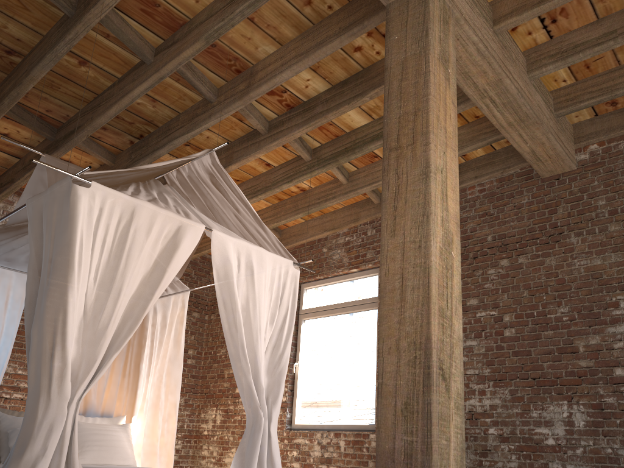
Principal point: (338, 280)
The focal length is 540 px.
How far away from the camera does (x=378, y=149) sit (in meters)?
5.33

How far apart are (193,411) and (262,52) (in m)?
5.02

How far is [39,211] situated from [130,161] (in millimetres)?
2152

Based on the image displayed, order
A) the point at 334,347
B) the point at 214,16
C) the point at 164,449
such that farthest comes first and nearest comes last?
the point at 334,347, the point at 164,449, the point at 214,16

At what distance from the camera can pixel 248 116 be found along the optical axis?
4623 millimetres

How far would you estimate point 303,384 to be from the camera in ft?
21.0

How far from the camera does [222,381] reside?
23.7 ft

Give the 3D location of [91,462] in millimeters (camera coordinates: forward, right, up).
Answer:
(4593, -2110, -1558)

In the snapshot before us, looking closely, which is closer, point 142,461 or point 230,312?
point 230,312

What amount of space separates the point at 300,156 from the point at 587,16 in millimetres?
2769

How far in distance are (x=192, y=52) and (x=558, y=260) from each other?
134 inches

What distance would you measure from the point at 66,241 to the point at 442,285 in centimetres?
198

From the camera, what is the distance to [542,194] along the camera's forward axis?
196 inches

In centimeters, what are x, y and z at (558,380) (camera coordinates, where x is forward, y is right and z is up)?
(446, 183, -83)

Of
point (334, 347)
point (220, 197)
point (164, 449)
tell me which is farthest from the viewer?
point (334, 347)

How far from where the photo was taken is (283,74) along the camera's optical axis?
12.9 feet

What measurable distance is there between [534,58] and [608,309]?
2057mm

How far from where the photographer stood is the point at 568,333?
450 centimetres

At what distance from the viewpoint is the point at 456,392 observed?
2381 millimetres

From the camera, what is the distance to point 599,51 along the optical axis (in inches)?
145

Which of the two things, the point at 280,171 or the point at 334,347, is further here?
the point at 334,347

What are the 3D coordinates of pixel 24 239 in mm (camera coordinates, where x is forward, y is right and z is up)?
(4430, -2595, 340)

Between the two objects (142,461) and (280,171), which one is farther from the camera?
(280,171)
